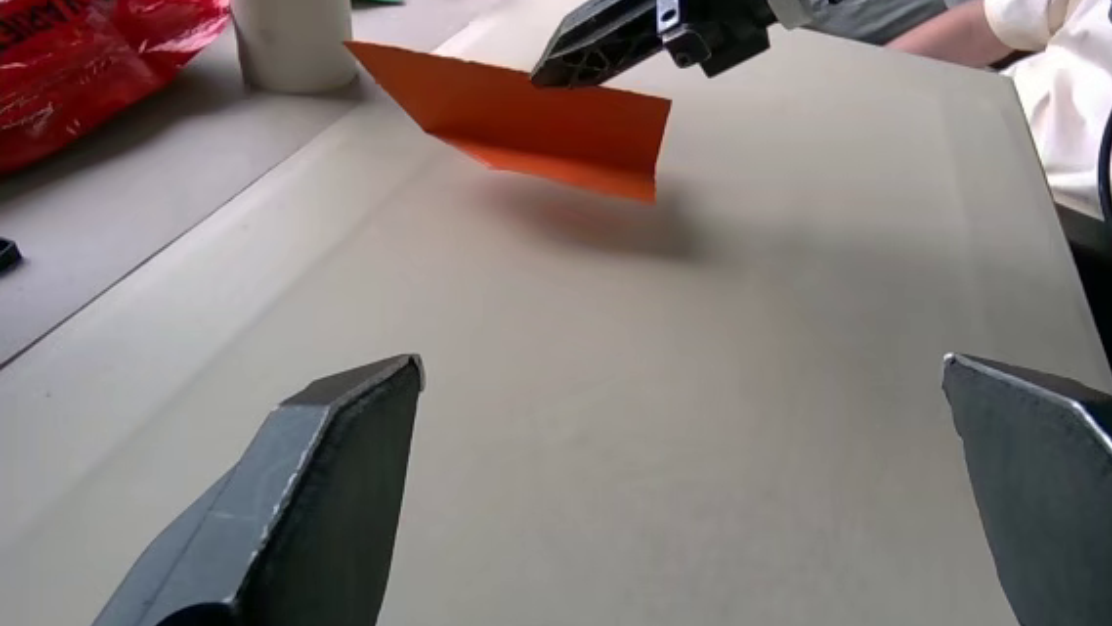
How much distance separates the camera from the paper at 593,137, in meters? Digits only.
0.366
